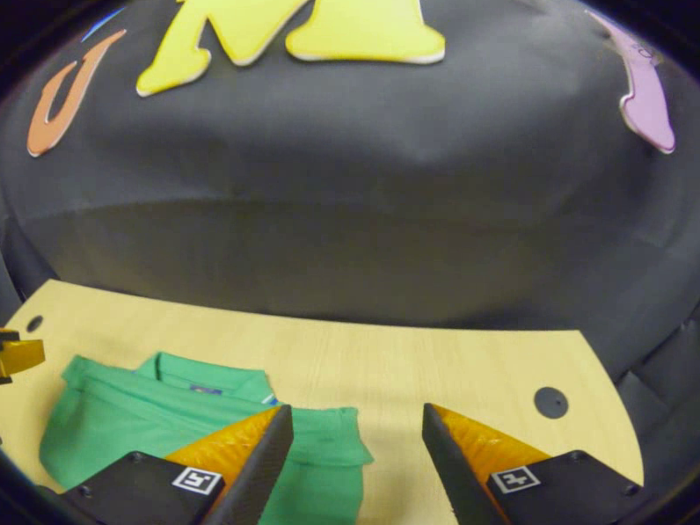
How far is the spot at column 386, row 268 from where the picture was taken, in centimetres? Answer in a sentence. The range from the camera to the spot at column 386, row 268 is 31.9 centimetres.
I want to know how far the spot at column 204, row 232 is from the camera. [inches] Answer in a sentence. The distance between the lens and the spot at column 204, row 232 is 12.0 inches.
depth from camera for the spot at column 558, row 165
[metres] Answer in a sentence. The distance from the camera to the spot at column 558, row 165 is 0.218 metres.
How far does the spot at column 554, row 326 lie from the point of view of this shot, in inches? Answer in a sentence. The spot at column 554, row 326 lies at roughly 14.1 inches from the camera.
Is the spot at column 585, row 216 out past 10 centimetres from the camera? Yes
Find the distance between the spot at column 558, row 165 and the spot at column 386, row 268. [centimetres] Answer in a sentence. The segment joining the spot at column 558, row 165 and the spot at column 386, row 268 has a length of 23.9 centimetres.
